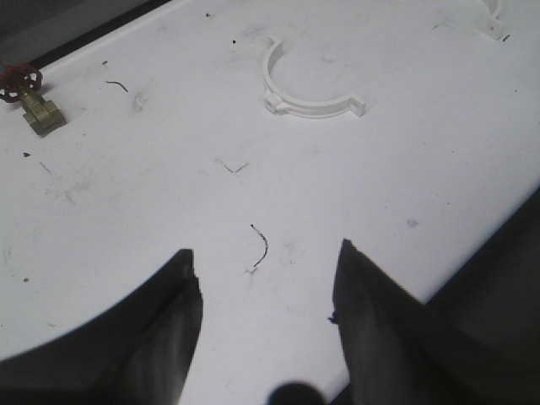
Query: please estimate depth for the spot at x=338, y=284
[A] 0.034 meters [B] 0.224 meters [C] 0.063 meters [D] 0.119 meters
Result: D
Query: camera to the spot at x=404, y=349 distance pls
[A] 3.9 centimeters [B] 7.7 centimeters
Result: B
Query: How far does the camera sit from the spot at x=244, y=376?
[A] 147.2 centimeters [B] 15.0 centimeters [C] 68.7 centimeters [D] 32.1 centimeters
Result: D
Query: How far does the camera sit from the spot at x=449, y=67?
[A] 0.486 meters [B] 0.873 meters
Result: A
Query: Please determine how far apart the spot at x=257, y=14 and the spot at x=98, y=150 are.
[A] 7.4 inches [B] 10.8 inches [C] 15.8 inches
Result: B
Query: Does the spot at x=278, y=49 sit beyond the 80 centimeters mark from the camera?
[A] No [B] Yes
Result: A
